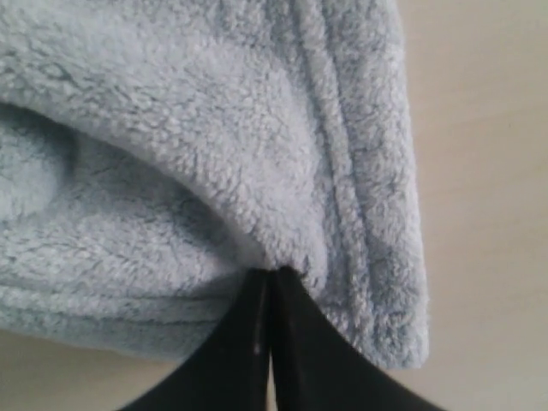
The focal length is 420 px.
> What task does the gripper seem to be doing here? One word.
Folding
> Depth to the spot at [467, 278], please. (in cm)
12.3
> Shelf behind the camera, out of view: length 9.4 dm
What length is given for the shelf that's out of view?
The out-of-view shelf is given as 9.4 dm long.
> So which is further, the spot at [421, 356] or the spot at [195, 126]?
spot at [421, 356]
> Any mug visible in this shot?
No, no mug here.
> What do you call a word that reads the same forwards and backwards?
A word that reads the same both ways is called a palindrome.
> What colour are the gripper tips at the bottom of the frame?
The gripper tips are black.
> Can you tell how far the towel near [214, 154] is from the camera in cm?
9.9
